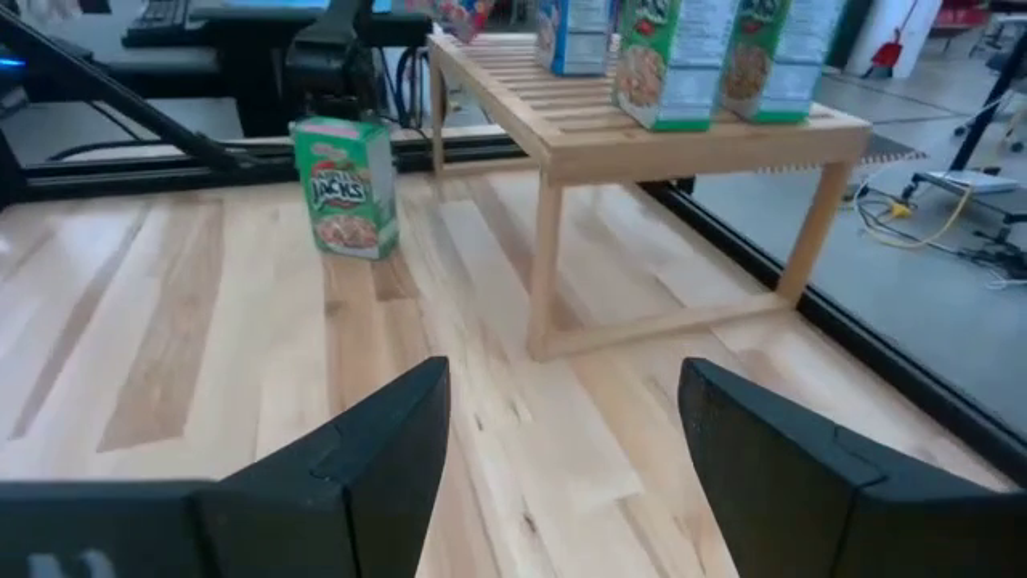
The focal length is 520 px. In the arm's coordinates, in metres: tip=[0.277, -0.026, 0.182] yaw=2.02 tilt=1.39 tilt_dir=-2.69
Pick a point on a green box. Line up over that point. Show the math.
Green box: at (676, 31)
Where the gripper would land: below the picture
Gap right in the picture ~ 0.079 m
Gap up in the picture ~ 0.249 m
Picture right, in the arm's axes = (cos(yaw), sin(yaw)) = (cos(2.02), sin(2.02)) = (-0.434, 0.901)
Picture up, in the arm's axes = (-sin(yaw), cos(yaw)) = (-0.901, -0.434)
Move = gap right * picture right + gap up * picture up = 0.079 * (-0.434, 0.901) + 0.249 * (-0.901, -0.434) = (-0.259, -0.037) m
Goal = tip + move = (0.277, -0.026) + (-0.259, -0.037) = (0.018, -0.063) m
Distance to move = sqrt((-0.259)**2 + (-0.037)**2) = 0.262 m
Lined up before the move (within 0.02 m)? 0.262 >= 0.02, so no
